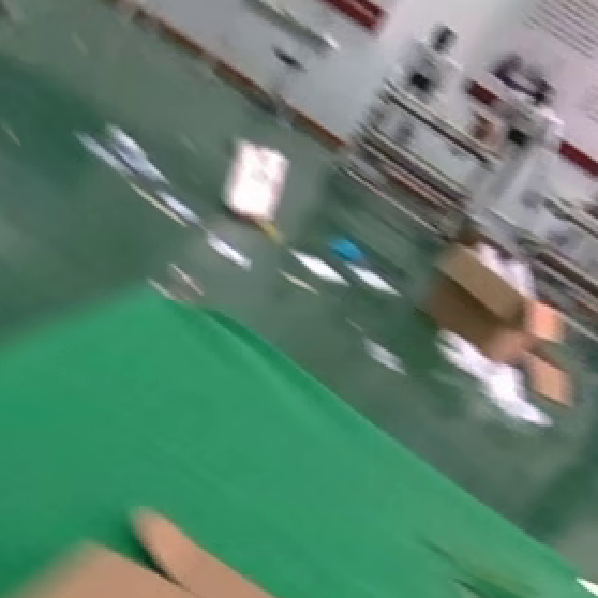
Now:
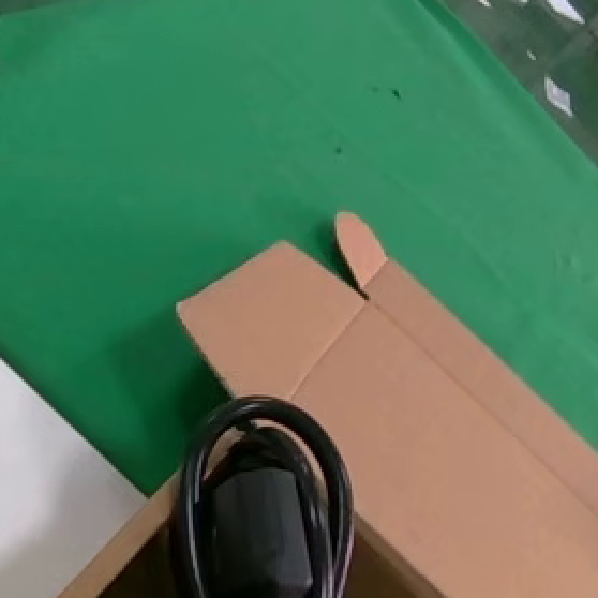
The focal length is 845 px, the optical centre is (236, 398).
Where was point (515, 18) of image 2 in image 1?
[334, 295]
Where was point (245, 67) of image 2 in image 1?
[71, 407]
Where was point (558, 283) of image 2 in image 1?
[358, 543]
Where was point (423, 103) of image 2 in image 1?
[227, 410]
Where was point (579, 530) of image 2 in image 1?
out of view
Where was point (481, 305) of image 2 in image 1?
[289, 574]
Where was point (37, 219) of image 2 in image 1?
out of view
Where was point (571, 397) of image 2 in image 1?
out of view
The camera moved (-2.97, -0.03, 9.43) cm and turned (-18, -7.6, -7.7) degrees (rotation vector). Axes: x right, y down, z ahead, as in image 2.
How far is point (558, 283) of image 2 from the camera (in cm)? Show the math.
Same point in image 1: (358, 543)
Lens distortion: small
Without the rotation = (358, 543) rotated by (18, 7.6, 7.7) degrees = (471, 299)
Disparity in x = 471 - 558 = -87 px
Pixels from centre = 471 - 236 = 235 px
Depth = (focal length · move right - pixels from centre · move ahead) / disparity = (845 · (-2.97) - 235 · 9.43) / (-87) = (-2509.65 - 2216.05) / (-87) = -4725.7 / (-87) = 54.3 cm
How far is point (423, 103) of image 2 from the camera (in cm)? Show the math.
Same point in image 1: (227, 410)
Lens distortion: small
Without the rotation = (227, 410) rotated by (18, 7.6, 7.7) degrees = (359, 143)
Disparity in x = 359 - 423 = -64 px
Pixels from centre = 359 - 236 = 123 px
Depth = (focal length · move right - pixels from centre · move ahead) / disparity = (845 · (-2.97) - 123 · 9.43) / (-64) = (-2509.65 - 1159.89) / (-64) = -3669.54 / (-64) = 57.3 cm
